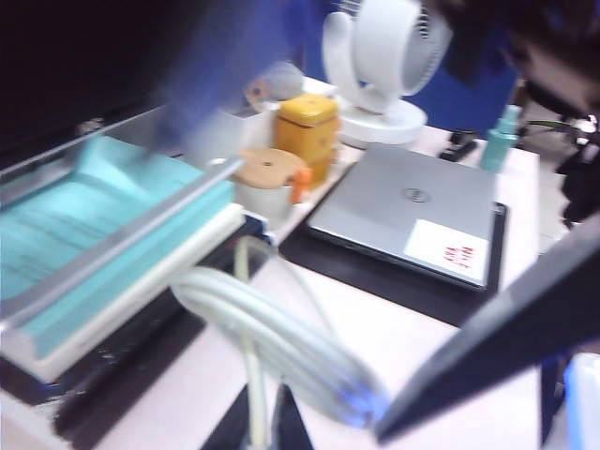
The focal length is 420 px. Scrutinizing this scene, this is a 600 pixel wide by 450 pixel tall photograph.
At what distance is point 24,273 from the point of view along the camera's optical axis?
1.067ft

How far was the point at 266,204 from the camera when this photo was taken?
1.765 ft

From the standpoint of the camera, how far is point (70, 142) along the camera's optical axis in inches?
13.13

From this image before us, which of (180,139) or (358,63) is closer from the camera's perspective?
(180,139)

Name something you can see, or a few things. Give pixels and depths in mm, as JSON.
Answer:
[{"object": "yellow jar", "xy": [308, 127], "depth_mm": 588}, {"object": "fan", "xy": [384, 56], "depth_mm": 720}, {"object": "laptop", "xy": [412, 201], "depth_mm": 631}]

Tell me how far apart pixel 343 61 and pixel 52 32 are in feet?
1.820

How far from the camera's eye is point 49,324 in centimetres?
29.6

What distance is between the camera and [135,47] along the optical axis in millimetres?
361

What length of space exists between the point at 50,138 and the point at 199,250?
167 mm

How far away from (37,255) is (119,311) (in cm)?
7.8

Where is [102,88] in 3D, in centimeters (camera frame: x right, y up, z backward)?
(-16.5, 11.1, -34.4)

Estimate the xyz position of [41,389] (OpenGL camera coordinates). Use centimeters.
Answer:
(-18.9, -11.6, -30.3)

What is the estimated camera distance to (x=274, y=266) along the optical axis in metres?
0.511

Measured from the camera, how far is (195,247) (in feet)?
1.396

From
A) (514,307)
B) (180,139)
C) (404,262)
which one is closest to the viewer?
(514,307)

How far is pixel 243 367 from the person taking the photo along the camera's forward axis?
0.393m

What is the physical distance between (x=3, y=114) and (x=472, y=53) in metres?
0.293

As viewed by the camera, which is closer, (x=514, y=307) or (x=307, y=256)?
(x=514, y=307)
